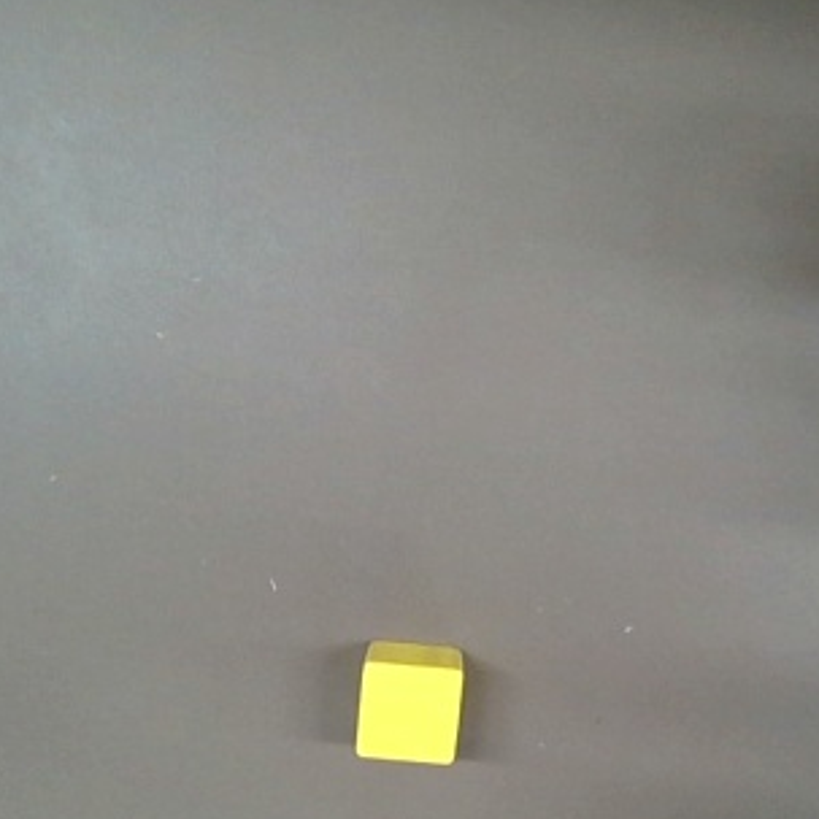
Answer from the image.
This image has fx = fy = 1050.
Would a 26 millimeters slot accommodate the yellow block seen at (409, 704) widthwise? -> No
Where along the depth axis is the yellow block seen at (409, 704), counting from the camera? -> 0.520 meters
